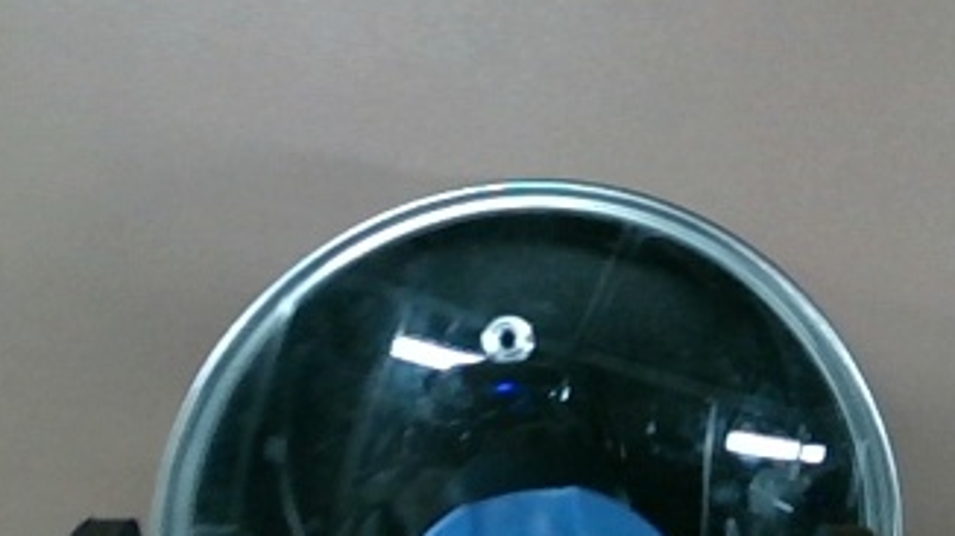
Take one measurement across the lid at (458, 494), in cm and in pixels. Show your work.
Physical span ≈ 17.4 cm
Opposite edges: (159, 494), (897, 494)
Span in pixels = 897 - 159 = 738 px
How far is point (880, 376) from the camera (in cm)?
35.6
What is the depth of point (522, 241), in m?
0.274
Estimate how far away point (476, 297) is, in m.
0.277
